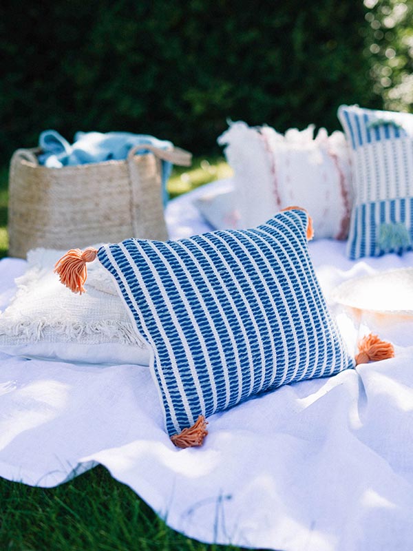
> i need the depth for the woven straw basket
Measure in metres. Reply in plain English.
The woven straw basket sits about 2.53 m away.
> Determine the distance from the woven straw basket at pixel (87, 200) to the folded blue towel at pixel (98, 149). Measure in metres. Reply in plain English.
I'd say 0.19 m.
> Okay, how far behind the orange tassel at pixel (75, 268) does the white textured pillow at pixel (290, 175) sit? Measure in metres. Reply in plain English.
It's 0.70 m deeper.
> Length of the straight line joining the white textured pillow at pixel (290, 175) and the orange tassel at pixel (75, 268)? Measure in metres. Reply in plain English.
I'd say 0.89 m.
> Distance from camera to the folded blue towel at pixel (98, 149) minus distance to the spot at pixel (258, 322): what is it? Measure in metres. Reply in plain English.
Roughly 0.82 m.
